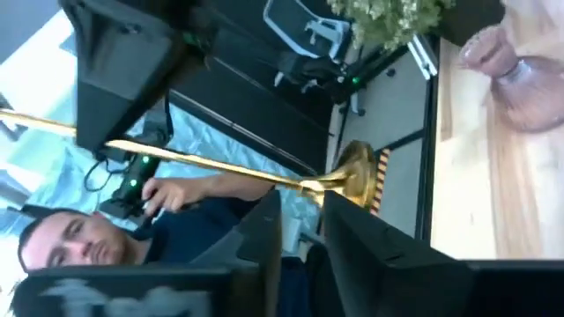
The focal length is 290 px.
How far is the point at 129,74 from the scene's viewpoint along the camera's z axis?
5.71 inches

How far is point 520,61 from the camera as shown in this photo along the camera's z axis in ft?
0.773

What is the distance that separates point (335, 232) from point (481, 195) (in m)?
0.252

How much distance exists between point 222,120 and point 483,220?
199.5 centimetres

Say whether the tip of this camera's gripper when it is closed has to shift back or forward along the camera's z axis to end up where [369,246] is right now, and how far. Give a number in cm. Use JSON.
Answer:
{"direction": "back", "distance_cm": 4.4}

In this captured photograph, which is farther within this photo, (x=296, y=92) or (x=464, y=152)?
(x=296, y=92)

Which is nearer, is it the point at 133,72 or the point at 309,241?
the point at 133,72

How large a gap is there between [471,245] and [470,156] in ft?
0.315

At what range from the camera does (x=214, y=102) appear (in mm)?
2155

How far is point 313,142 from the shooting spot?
257.5cm

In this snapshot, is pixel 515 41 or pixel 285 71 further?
pixel 285 71

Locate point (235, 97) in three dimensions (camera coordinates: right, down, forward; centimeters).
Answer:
(-35.6, -47.0, 228.3)

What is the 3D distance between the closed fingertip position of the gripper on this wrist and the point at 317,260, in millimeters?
682

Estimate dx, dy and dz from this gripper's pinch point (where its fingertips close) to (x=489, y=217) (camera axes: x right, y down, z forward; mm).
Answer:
(176, 36, 145)

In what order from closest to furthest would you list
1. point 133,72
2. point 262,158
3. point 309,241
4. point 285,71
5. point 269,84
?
point 133,72
point 285,71
point 309,241
point 262,158
point 269,84

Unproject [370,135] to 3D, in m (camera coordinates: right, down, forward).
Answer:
(0.681, -0.161, 2.173)

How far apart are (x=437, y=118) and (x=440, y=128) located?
0.020 m

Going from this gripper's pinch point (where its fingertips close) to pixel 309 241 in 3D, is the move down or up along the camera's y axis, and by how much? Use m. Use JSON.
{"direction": "down", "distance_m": 0.234}

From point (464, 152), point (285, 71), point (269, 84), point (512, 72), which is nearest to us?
point (512, 72)

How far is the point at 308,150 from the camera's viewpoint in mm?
2505

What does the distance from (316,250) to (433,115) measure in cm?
52.1

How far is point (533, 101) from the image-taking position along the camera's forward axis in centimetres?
24.2

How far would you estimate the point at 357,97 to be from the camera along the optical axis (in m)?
2.542

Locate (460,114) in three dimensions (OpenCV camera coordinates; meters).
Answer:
(0.215, -0.051, 0.340)

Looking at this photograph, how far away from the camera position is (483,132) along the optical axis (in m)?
0.300

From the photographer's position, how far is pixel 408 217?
147.4 centimetres
